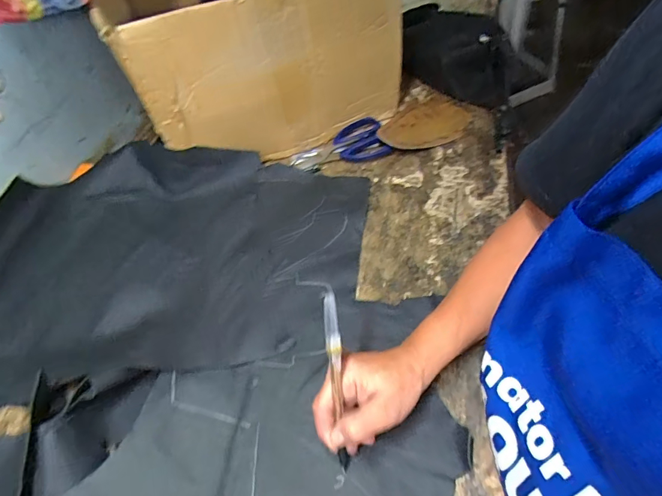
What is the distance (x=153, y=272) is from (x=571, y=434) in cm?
45.7

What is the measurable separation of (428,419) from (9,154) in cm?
59.9

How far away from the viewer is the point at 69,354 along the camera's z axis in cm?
43.5

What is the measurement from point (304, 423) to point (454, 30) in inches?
24.48

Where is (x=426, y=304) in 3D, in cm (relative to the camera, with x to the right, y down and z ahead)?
(10.3, 6.0, 45.2)

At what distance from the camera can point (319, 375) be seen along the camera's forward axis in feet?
1.377

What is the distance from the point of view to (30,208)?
1.809 feet

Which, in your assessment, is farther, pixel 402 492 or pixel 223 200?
pixel 223 200

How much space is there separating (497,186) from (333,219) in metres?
0.219

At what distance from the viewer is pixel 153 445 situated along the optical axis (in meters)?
0.380

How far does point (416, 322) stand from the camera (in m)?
0.439

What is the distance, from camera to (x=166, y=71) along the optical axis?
0.471m

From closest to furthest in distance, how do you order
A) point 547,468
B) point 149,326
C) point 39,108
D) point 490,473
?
1. point 547,468
2. point 490,473
3. point 149,326
4. point 39,108

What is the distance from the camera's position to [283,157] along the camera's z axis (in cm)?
63.6

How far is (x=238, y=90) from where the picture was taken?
1.689 ft

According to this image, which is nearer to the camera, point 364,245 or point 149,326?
point 149,326

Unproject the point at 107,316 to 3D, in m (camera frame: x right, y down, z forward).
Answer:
(-0.252, 0.077, 0.473)

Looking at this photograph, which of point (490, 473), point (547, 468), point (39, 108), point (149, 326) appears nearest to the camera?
point (547, 468)

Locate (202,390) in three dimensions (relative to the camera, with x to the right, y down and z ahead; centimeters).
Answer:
(-12.7, 14.2, 41.6)

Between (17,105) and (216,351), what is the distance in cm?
43.1

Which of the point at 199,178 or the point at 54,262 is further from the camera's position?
the point at 199,178

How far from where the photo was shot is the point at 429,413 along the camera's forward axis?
0.380 meters

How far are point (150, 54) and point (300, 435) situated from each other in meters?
0.422
